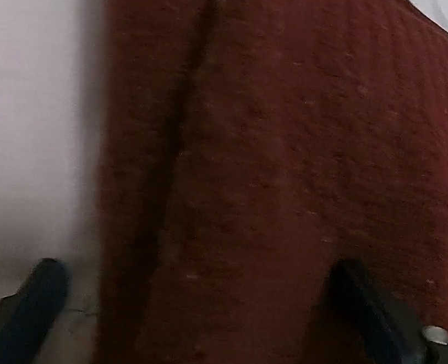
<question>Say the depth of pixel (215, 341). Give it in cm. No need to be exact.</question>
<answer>8 cm</answer>
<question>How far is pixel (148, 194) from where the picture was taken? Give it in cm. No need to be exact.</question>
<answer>10 cm</answer>
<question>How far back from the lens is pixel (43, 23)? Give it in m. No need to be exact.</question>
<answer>0.11 m</answer>
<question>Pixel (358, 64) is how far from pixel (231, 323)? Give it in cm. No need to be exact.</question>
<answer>11 cm</answer>
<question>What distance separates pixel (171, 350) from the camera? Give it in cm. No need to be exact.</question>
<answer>8 cm</answer>
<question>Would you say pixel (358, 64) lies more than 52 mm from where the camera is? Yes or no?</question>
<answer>yes</answer>
